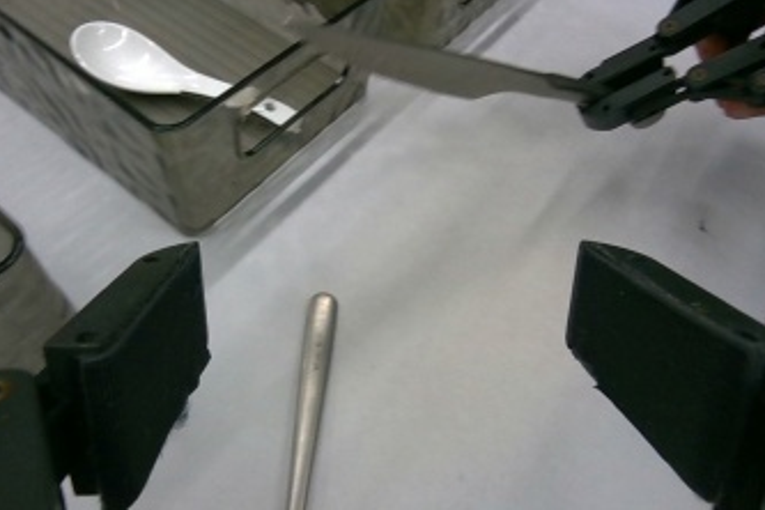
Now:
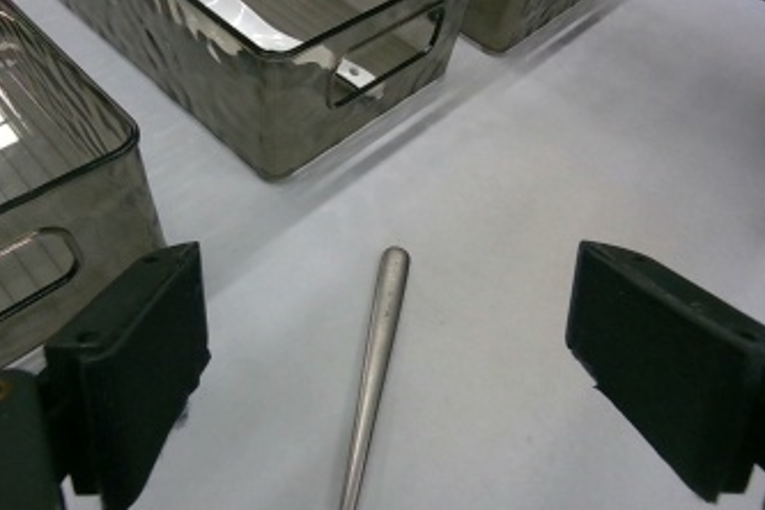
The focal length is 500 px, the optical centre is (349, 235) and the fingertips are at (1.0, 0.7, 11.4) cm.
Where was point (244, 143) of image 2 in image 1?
[158, 201]
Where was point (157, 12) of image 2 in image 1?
[47, 76]
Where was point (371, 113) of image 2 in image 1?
[291, 149]
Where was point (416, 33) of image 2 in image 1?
[332, 62]
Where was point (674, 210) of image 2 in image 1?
[596, 218]
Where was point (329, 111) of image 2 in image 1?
[241, 161]
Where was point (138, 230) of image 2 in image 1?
[44, 325]
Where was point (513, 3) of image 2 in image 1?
[427, 19]
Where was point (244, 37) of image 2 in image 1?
[135, 111]
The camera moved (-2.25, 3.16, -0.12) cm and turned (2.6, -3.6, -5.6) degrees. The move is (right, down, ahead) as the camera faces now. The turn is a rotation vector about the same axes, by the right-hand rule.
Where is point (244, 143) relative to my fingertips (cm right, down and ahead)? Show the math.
Match in image 1: (158, 201)
Lens distortion: small
Corrected for the turn = (158, 201) rotated by (-2.6, 3.6, 5.6) degrees = (197, 208)
Disparity in y = 208 - 143 = 65 px
Pixels from centre = 208 - 235 = -27 px
Depth = (focal length × move down - pixels from centre × move ahead) / disparity = (500 × 3.16 - (-27) × (-0.12)) / 65 = (1580 - 3.24) / 65 = 1576.76 / 65 = 24.3 cm
Right of the camera = (x - centre x) × depth / focal length = (244 - 349) × 24.3 / 500 = -5.1 cm
Down from the camera = (y - centre y) × depth / focal length = (143 - 235) × 24.3 / 500 = -4.5 cm
From the fingertips = (right, down, depth) - fingertips = (-5.1, -4.5, 24.3) - (1.0, 0.7, 11.4) = (-6.1, -5.2, 12.9) cm
Between the fingers? no
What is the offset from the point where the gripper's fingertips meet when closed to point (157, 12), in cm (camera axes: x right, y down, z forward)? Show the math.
Match in image 1: (47, 76)
Lens distortion: small
Corrected for the turn = (47, 76) rotated by (-2.6, 3.6, 5.6) degrees = (107, 80)
Disparity in y = 80 - 12 = 68 px
Pixels from centre = 80 - 235 = -155 px
Depth = (focal length × move down - pixels from centre × move ahead) / disparity = (500 × 3.16 - (-155) × (-0.12)) / 68 = (1580 - 18.6) / 68 = 1561.4 / 68 = 23.0 cm
Right of the camera = (x - centre x) × depth / focal length = (157 - 349) × 23.0 / 500 = -8.8 cm
Down from the camera = (y - centre y) × depth / focal length = (12 - 235) × 23.0 / 500 = -10.3 cm
From the fingertips = (right, down, depth) - fingertips = (-8.8, -10.3, 23.0) - (1.0, 0.7, 11.4) = (-9.8, -11.0, 11.6) cm
Between the fingers? no
